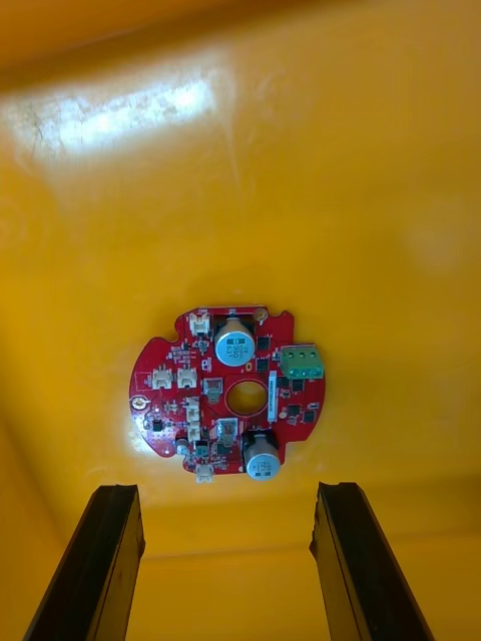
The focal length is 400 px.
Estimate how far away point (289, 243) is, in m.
0.164
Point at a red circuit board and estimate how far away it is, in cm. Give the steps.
Location: (164, 419)
Edge pixels: (129, 393), (324, 388)
Size in pixels = √((324 − 129)² + (393 − 388)²) = 195 px
Real size ≈ 9.1 cm
Distance = focal length × real size / size in pixels = 400 × 9.1 / 195 = 18.7 cm
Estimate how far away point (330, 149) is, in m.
0.150
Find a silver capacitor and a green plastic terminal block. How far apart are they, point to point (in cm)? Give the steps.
Silver capacitor: at (232, 344), depth ≈ 15.6 cm
Green plastic terminal block: at (293, 362), depth ≈ 16.8 cm
Offset in the image plane ≈ 2.7 cm
Depth offset = 16.8 − 15.6 = 1.2 cm
Straight-line distance = √(offset in the image plane² + depth offset²) = √(2.7² + 1.2²) = 3.0 cm
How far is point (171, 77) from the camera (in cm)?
14.4
